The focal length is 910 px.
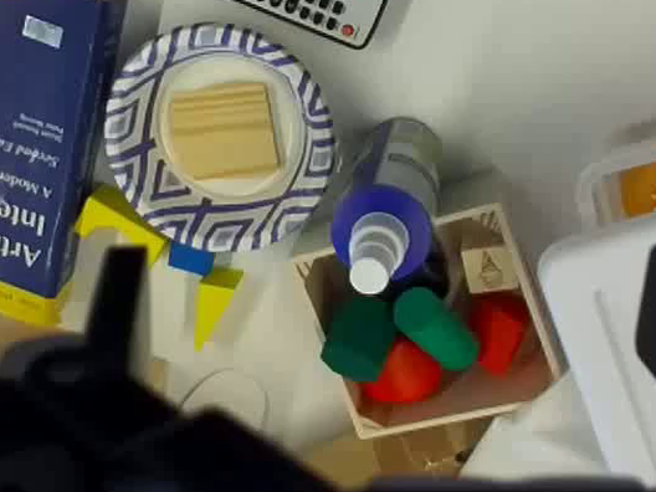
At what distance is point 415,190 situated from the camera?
0.494 meters

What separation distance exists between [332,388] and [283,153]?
17.1 cm

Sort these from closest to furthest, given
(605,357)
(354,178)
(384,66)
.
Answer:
(605,357)
(354,178)
(384,66)

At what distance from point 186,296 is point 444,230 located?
18.4cm

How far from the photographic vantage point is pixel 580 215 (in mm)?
560

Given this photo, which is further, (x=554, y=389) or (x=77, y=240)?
(x=77, y=240)

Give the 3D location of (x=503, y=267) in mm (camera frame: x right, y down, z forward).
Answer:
(105, 12, 573)

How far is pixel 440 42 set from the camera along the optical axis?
0.568m

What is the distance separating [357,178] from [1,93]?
24.0 centimetres

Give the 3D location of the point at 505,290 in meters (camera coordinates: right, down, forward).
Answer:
(0.107, 0.026, 0.579)

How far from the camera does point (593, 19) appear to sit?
552 millimetres

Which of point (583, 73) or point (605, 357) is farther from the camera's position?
point (583, 73)

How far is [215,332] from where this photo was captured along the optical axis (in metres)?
0.642

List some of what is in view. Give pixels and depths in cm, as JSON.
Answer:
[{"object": "patterned bowl", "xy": [307, 143], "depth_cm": 56.7}, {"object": "spray bottle", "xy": [393, 199], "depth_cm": 46.4}]

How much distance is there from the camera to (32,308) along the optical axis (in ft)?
2.038

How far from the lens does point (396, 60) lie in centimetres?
57.5

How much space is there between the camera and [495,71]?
0.570m

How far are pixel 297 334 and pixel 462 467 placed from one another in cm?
13.4
